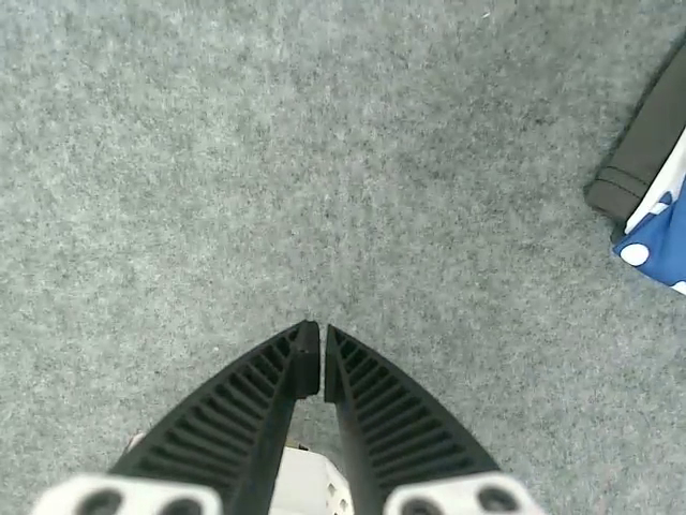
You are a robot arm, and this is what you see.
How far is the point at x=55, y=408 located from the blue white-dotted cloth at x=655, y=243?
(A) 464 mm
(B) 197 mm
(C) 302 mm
(C)
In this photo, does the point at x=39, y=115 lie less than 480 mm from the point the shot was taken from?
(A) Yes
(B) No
(A)
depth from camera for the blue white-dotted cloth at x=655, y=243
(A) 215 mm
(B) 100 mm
(A)
